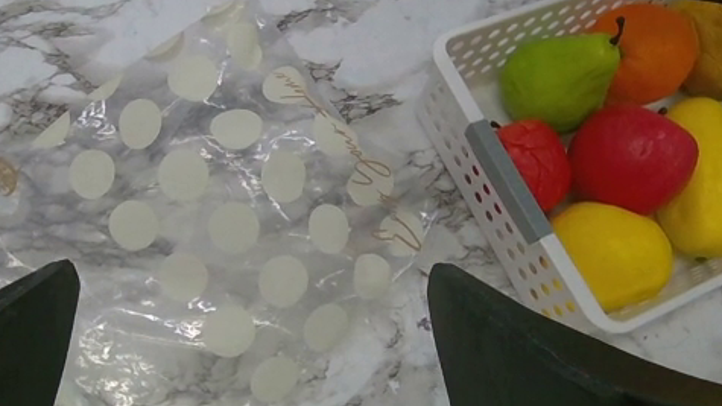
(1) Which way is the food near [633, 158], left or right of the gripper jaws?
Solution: Measured against the claw, the food near [633, 158] lies right.
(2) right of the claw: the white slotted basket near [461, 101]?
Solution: Yes.
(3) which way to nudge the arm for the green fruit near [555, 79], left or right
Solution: Aligning the TCP with the green fruit near [555, 79] requires a shift to the right.
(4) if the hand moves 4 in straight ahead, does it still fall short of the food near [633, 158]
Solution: Yes.
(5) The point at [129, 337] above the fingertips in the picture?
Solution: No.
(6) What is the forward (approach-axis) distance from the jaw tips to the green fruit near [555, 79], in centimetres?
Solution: In the gripper's forward direction, the gap from the tips to the green fruit near [555, 79] measures 24.0 cm.
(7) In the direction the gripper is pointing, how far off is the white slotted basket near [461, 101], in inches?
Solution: Looking down the gripper's axis, the fingertips are behind the white slotted basket near [461, 101] by 8.0 in.
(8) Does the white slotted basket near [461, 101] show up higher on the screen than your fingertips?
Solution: Yes.
